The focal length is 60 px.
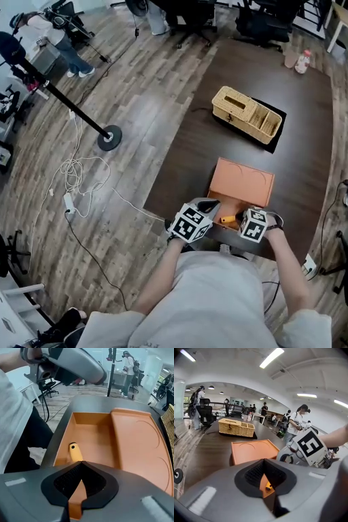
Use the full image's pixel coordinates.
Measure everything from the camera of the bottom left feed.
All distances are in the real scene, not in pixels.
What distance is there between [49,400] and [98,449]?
2.364m

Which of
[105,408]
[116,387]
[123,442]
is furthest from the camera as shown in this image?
[116,387]

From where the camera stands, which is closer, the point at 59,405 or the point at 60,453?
the point at 60,453

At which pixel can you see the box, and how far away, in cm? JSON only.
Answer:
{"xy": [92, 432], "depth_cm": 20.9}

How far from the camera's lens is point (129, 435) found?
5.06 inches

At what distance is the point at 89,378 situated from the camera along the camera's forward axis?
0.195ft

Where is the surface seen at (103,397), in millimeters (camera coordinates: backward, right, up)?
(-342, 101, 230)

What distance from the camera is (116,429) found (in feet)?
0.460

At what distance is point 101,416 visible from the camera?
0.189 meters

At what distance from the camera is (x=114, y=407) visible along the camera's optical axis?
0.941 feet

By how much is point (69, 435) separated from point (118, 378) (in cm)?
352.5

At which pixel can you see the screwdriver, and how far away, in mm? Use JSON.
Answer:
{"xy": [73, 450], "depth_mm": 157}

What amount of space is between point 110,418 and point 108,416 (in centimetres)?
1.2

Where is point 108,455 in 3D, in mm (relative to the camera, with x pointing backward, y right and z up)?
(-169, 60, -58)

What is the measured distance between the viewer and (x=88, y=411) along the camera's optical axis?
274 millimetres

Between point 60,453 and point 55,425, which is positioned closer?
point 60,453

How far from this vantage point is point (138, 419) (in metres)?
0.151

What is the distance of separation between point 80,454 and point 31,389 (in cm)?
268.1

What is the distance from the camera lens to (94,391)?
1977 mm
